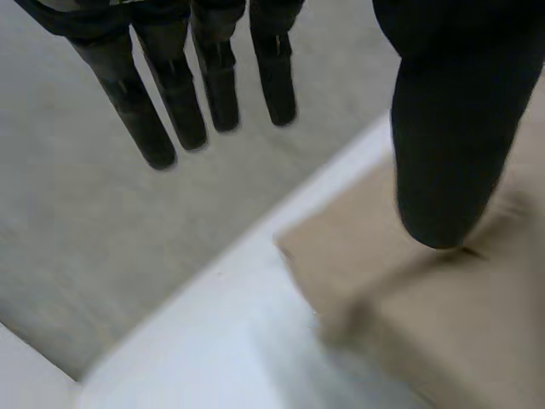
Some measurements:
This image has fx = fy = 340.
[request] Which is the closer of the two, point [152, 183] or point [331, 124]?
[reply] Point [152, 183].
[request] Please report the distance between the lens and point [27, 117]. Report lengths in mm.
[reply] About 550 millimetres.
[request] how much farther is point [111, 294] compared to point [13, 111]
Report lengths in mm.
[reply] About 89 millimetres.
[request] Tell me the distance from the viewpoint to point [20, 361]. Report lengths in mm.
[reply] About 548 millimetres.
[request] For this image, determine the depth of point [4, 218]. Report lengths in mm.
[reply] About 560 millimetres.
